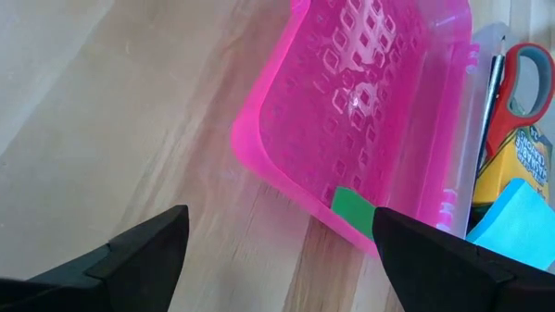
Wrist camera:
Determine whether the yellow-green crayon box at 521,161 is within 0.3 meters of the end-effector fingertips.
yes
